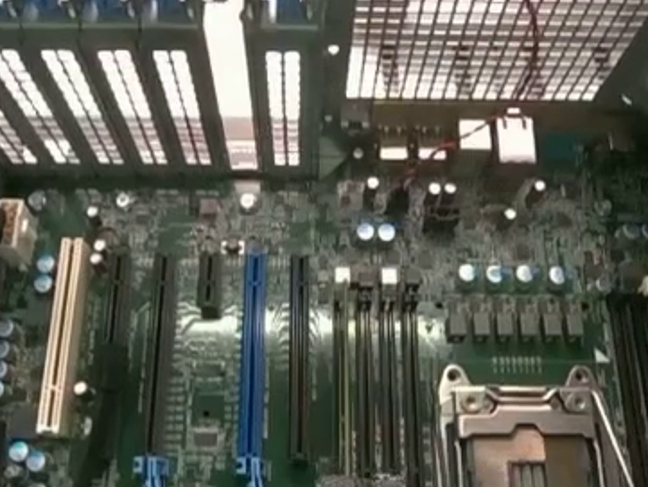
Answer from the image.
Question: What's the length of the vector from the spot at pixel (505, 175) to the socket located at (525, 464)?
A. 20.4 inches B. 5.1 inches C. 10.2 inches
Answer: B

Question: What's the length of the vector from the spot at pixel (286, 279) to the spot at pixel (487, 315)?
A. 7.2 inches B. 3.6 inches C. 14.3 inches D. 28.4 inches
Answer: B

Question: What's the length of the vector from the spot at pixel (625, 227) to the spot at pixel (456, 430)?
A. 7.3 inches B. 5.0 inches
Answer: B

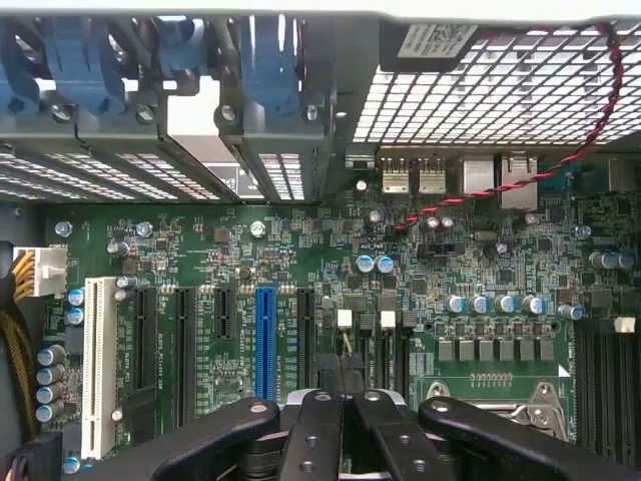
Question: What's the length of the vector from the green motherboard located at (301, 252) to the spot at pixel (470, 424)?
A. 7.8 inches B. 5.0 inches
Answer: B

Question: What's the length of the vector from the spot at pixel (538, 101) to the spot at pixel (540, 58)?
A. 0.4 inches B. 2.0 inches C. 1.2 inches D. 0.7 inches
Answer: C

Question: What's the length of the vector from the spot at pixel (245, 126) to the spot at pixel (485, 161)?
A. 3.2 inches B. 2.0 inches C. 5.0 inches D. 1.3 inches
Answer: C

